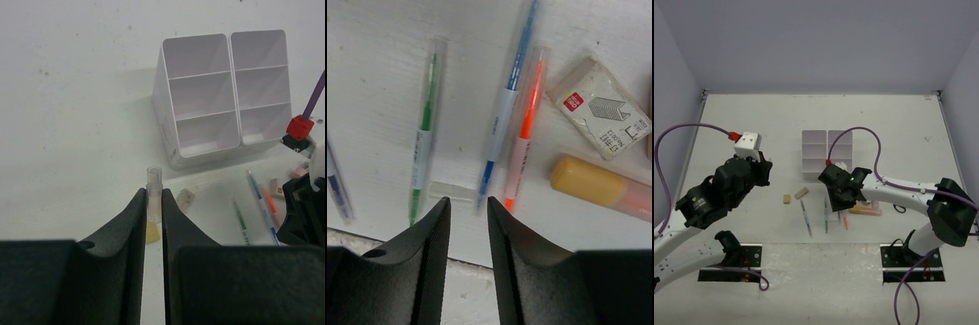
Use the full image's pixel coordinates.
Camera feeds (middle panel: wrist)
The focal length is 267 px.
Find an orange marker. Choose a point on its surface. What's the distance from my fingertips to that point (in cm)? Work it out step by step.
Where the fingertips would meet: pixel (468, 198), depth ~ 14.9 cm
Orange marker: pixel (614, 193), depth ~ 16.8 cm
Ahead = object depth - fingertip depth = 16.8 - 14.9 = 1.9 cm
Right of the fingertips ~ 9.3 cm
Down from the fingertips ~ -0.1 cm
Total distance = sqrt(ahead**2 + right**2 + down**2) = sqrt(1.9**2 + 9.3**2 + (-0.1)**2) = 9.5 cm
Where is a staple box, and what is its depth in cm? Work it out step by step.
Location: (601, 108)
Edge pixels: (569, 74), (632, 143)
Size in the image = sqrt((632 - 569)**2 + (143 - 74)**2) = 93 px
Actual size ~ 5.3 cm
Distance = focal length * actual size / size in the image = 267 * 5.3 / 93 = 15.2 cm
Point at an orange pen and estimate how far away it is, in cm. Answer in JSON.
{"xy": [525, 135], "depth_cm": 16.4}
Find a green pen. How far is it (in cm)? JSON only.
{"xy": [423, 135], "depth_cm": 17.4}
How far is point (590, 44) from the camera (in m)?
0.139
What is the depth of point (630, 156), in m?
0.170
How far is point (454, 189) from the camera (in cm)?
19.9
